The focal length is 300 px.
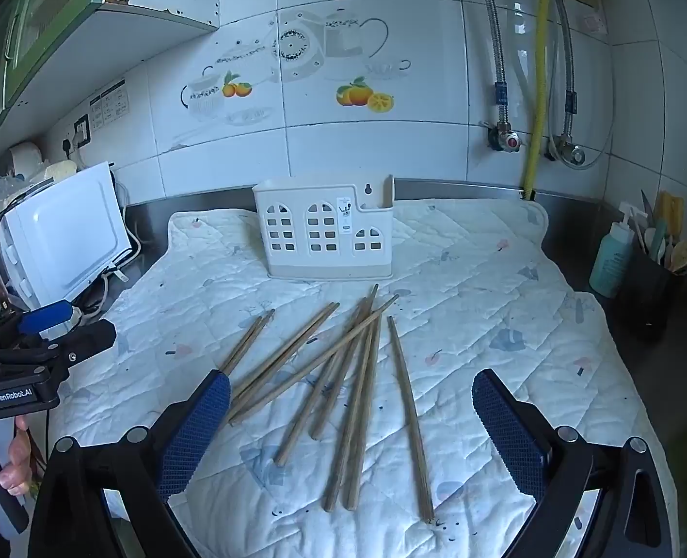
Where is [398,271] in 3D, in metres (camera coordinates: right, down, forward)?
(0.084, -0.011, 0.451)

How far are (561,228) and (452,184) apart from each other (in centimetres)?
24.9

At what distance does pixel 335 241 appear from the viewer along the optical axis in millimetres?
411

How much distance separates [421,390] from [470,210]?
35.6cm

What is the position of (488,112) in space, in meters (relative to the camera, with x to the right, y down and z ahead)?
(0.254, -0.296, 0.423)

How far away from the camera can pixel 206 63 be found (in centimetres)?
43.6

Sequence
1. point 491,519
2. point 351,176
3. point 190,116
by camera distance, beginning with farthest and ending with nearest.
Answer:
1. point 190,116
2. point 351,176
3. point 491,519

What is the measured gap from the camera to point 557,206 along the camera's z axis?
455 millimetres

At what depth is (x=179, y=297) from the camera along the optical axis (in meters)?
0.42

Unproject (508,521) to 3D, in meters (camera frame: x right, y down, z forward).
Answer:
(0.118, 0.172, 0.135)

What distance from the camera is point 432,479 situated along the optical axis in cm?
18.1

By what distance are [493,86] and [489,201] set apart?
21.6cm

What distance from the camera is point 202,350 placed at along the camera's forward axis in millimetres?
321

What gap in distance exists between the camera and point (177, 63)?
43.6 cm

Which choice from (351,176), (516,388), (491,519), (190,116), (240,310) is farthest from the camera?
(190,116)

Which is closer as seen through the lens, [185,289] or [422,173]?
[185,289]

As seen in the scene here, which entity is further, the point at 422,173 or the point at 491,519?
the point at 422,173

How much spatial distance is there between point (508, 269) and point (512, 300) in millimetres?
95

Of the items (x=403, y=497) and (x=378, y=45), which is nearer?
(x=403, y=497)

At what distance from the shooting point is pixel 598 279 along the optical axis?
0.37 m

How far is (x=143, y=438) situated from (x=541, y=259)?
584 mm

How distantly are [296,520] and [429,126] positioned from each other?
1.849 feet

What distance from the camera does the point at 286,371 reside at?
11.52 inches
